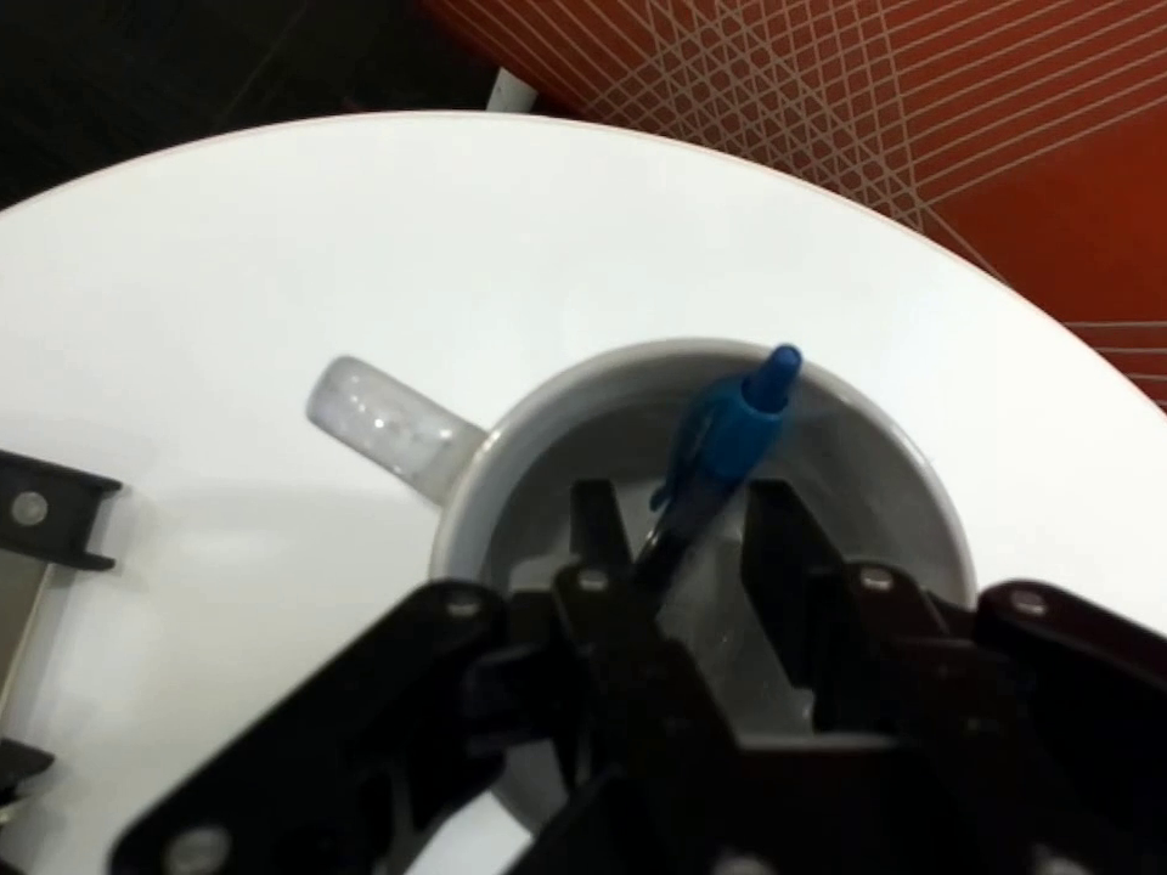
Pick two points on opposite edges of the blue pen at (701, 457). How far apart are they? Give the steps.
Actual span ≈ 1.5 cm
Edges: (674, 438), (741, 486)
Span in the image = √((741 − 674)² + (486 − 438)²) = 82 px
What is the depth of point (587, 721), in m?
0.100
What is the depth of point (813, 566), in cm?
13.4
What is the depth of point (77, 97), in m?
1.043
